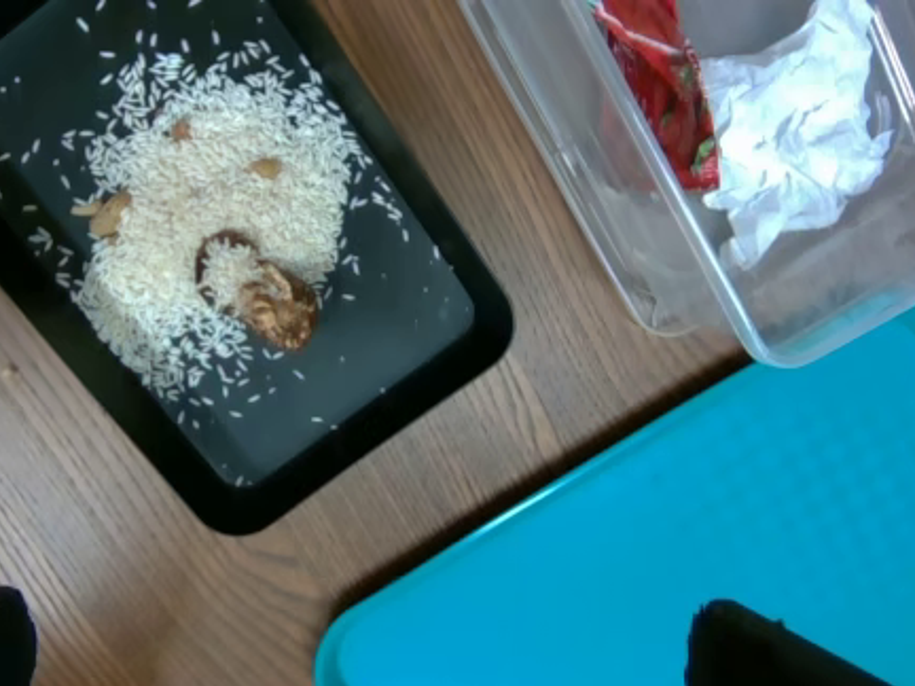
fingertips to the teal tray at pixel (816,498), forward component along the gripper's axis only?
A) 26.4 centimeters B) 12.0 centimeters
A)
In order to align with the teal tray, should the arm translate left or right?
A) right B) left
A)
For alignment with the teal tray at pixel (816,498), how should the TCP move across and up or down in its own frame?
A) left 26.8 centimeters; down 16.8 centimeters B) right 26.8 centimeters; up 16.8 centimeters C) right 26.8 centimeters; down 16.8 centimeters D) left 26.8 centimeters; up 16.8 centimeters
C)
